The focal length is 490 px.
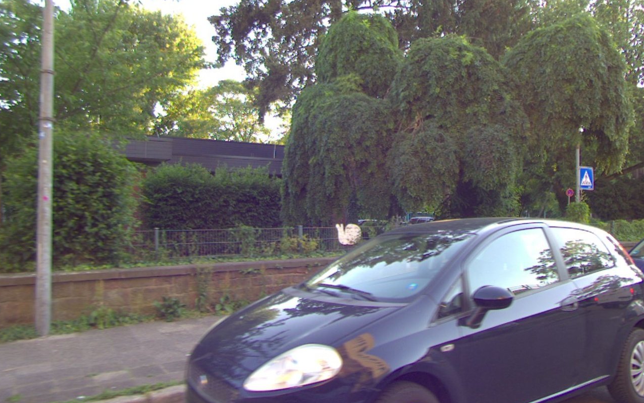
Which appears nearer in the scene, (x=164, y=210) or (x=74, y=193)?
(x=74, y=193)

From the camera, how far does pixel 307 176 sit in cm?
1187

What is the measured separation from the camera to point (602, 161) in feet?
38.0

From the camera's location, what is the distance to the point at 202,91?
1659 inches

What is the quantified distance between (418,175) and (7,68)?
782cm

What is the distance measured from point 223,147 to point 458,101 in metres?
20.9

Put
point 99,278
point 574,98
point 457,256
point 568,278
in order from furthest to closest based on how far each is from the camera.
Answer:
point 574,98
point 99,278
point 568,278
point 457,256

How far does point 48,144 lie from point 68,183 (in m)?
0.57

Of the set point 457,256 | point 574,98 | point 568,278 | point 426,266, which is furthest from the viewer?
point 574,98

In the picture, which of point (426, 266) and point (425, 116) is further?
point (425, 116)

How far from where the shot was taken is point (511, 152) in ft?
33.9

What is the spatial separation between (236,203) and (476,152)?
26.5ft

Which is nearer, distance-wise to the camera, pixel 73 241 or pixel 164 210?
pixel 73 241

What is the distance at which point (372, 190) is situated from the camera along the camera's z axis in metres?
11.1

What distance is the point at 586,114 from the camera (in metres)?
10.3

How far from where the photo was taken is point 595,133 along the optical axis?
11635mm

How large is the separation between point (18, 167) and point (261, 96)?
35.3 feet

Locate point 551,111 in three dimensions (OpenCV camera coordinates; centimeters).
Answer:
(485, -182, 1048)

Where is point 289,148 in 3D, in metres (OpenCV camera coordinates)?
(-0.79, -1.23, 12.01)

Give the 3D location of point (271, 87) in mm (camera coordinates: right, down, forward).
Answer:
(-1699, -3659, 16437)

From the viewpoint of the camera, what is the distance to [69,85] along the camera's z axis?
895 cm

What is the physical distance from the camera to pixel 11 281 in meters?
5.83

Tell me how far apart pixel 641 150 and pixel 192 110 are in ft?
120
